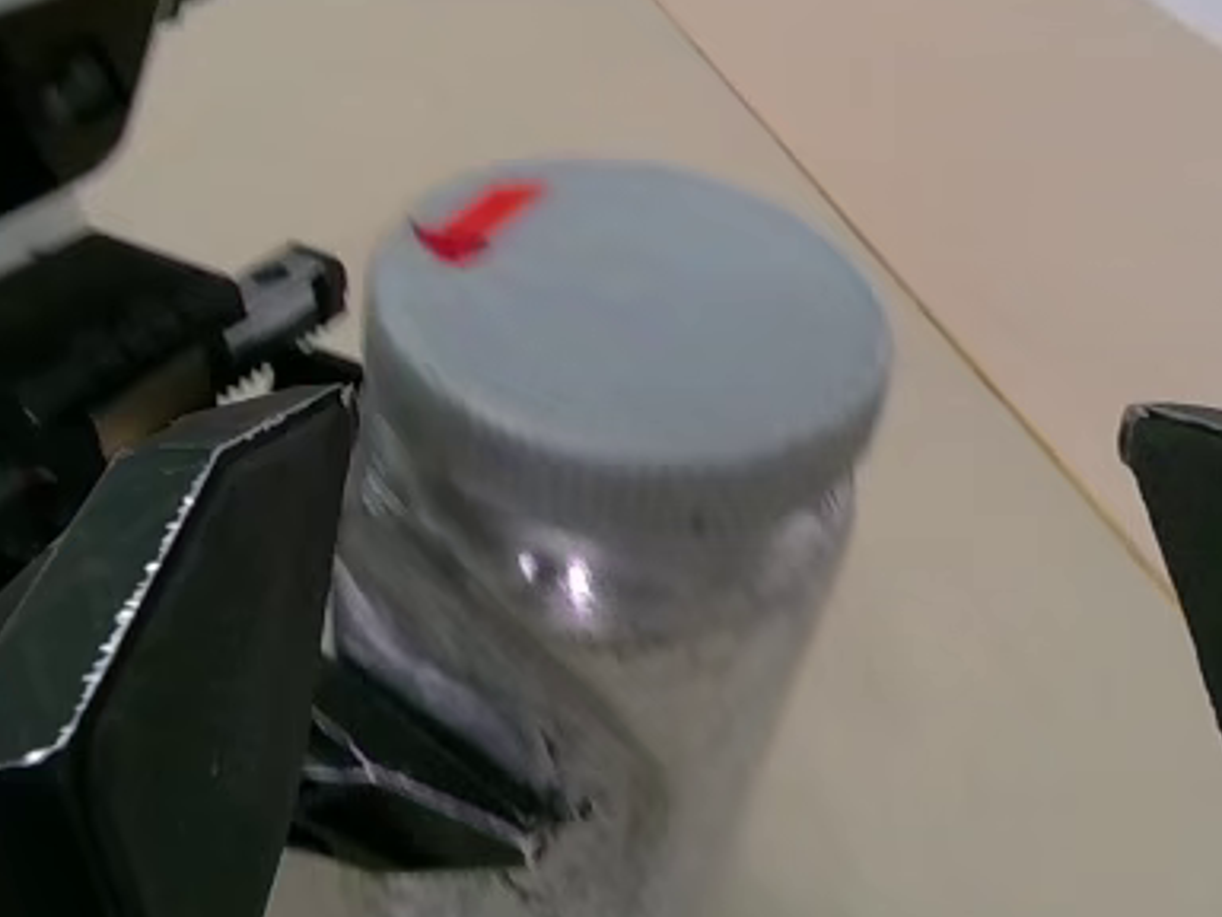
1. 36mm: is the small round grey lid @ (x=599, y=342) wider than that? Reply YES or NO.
YES
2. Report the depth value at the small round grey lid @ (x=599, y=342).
Close to 0.114m.
